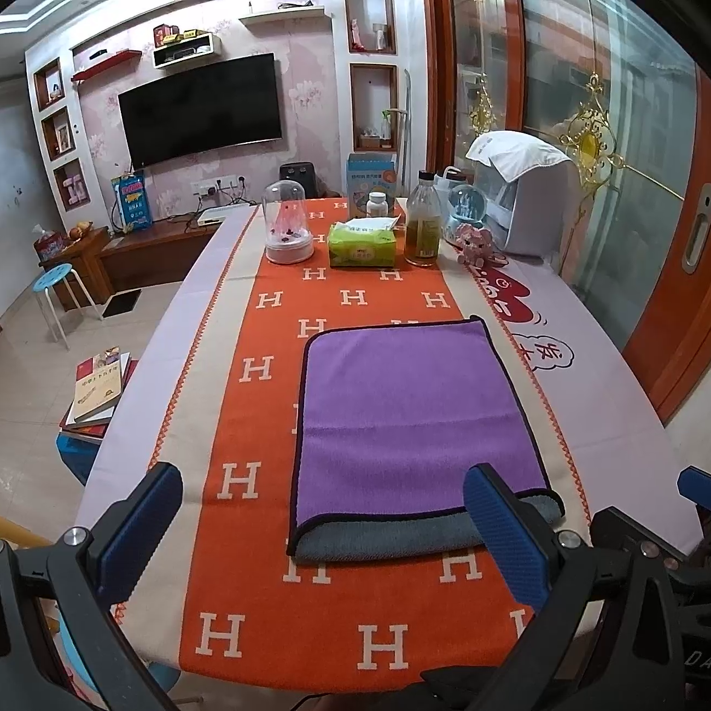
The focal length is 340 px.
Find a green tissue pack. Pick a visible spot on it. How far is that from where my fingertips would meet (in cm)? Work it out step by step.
Where the fingertips would meet: at (318, 458), depth ≈ 13.1 cm
Green tissue pack: at (355, 243), depth ≈ 62.6 cm
Ahead = object depth − fingertip depth = 62.6 − 13.1 = 49.5 cm
Right of the fingertips ≈ 7.2 cm
Down from the fingertips ≈ -28.6 cm
Straight-line distance = √(ahead² + right² + down²) = √(49.5² + 7.2² + (-28.6)²) = 57.6 cm
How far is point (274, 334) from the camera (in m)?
0.530
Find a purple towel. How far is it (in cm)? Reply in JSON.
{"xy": [401, 408], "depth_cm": 40.6}
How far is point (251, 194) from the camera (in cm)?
212.5
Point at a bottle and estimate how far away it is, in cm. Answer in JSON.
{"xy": [423, 205], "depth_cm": 57.1}
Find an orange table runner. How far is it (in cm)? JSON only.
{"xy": [219, 603], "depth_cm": 25.7}
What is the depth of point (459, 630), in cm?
22.2
